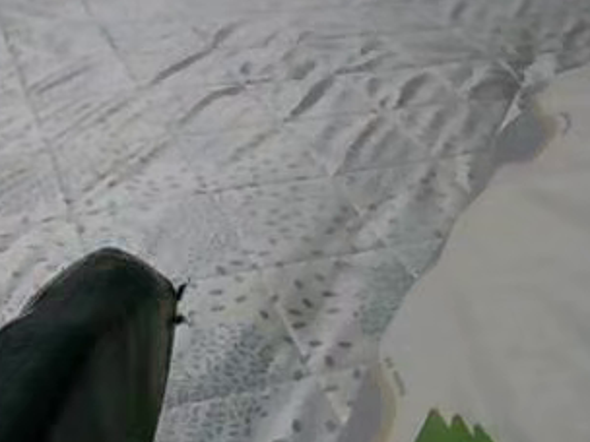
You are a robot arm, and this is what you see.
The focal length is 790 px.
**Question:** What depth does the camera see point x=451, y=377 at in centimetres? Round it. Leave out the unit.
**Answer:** 27

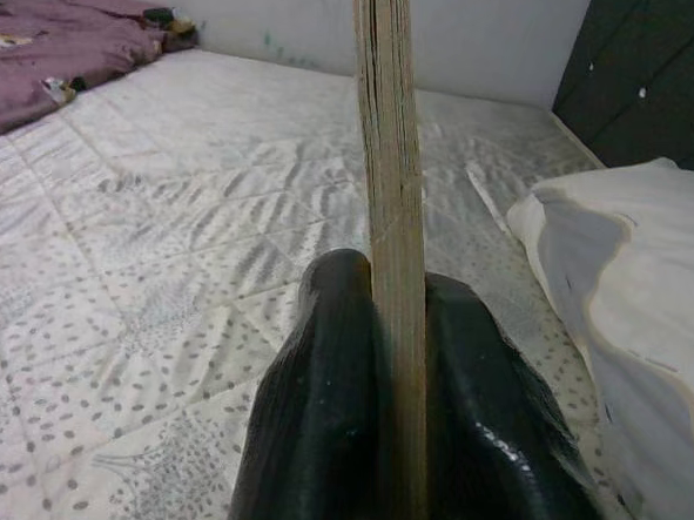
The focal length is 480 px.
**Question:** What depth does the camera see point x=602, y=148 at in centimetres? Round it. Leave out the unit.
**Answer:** 105

